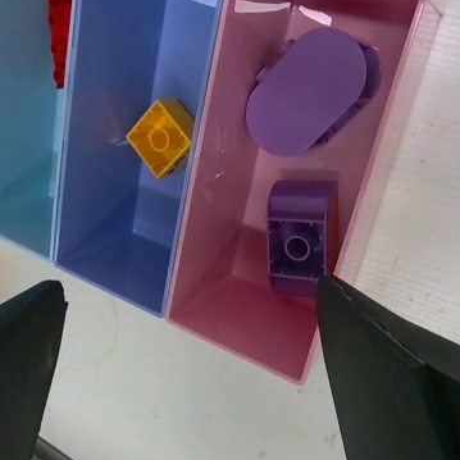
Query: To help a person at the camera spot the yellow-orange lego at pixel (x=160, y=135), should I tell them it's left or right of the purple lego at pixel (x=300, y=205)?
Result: left
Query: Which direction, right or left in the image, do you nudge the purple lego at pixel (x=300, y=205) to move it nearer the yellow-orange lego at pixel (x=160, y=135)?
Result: left
